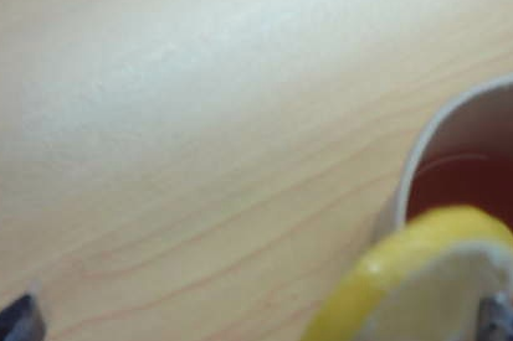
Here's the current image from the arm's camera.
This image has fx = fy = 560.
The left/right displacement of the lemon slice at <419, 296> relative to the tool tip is 0.028 m right.
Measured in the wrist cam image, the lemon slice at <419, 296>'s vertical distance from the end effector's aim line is 0.001 m up.
